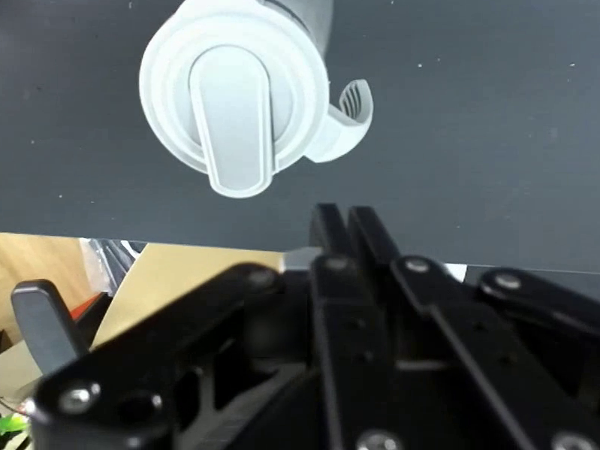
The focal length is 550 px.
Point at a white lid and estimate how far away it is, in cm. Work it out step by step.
Position in the image: (233, 83)
Opposite edges: (162, 25), (306, 149)
Span in the image = √((306 − 162)² + (149 − 25)²) = 190 px
Actual span ≈ 8.7 cm
Depth = focal length × actual span / span in the image = 550 × 8.7 / 190 = 25.2 cm
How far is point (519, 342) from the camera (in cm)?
9.4
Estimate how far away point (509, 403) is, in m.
0.077
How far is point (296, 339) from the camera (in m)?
0.125
